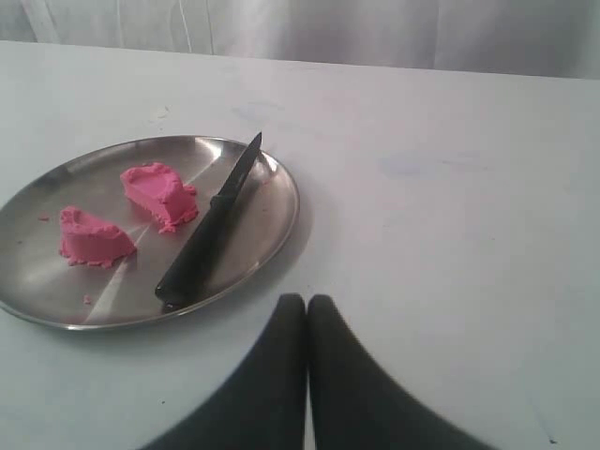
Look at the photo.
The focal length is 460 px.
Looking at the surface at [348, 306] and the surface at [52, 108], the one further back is the surface at [52, 108].
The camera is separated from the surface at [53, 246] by 0.381 m.
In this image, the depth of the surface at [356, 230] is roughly 0.394 m.
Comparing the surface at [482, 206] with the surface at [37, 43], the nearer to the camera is the surface at [482, 206].
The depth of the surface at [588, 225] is 0.387 m.
